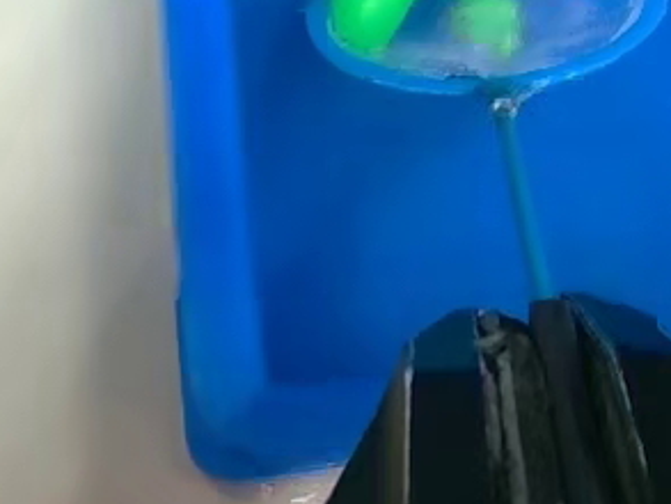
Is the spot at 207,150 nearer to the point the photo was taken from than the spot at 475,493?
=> no
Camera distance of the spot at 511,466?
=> Roughly 6.4 cm from the viewpoint.
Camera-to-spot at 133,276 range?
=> Looks like 21.1 cm.
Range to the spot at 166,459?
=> 19.9 cm or so.
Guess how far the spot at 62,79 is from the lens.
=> 22.4 cm or so.
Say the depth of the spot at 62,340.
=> I'd say 20.5 cm.
